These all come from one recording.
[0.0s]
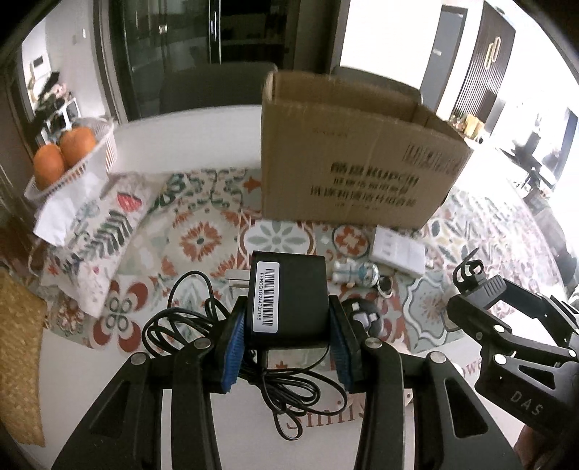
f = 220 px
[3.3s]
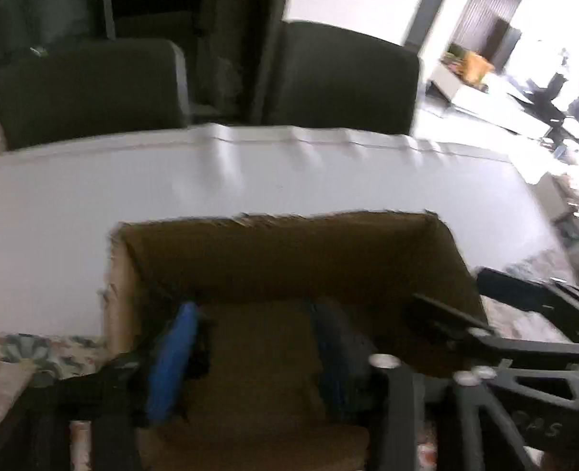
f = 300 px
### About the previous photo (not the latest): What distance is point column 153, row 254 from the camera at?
about 239 mm

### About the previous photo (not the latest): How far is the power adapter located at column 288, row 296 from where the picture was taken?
about 109 mm

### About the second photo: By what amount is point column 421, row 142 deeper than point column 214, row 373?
about 295 mm

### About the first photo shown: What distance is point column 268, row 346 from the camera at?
about 100 mm

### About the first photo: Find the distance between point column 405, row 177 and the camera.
about 207 mm

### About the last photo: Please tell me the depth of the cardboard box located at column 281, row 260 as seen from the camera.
about 213 mm

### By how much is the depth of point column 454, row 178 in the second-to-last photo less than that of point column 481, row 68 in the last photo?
1570 mm

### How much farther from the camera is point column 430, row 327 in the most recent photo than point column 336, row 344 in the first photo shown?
33 mm

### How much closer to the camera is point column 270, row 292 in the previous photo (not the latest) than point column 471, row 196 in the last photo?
384 mm

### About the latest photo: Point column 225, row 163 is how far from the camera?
about 387 mm

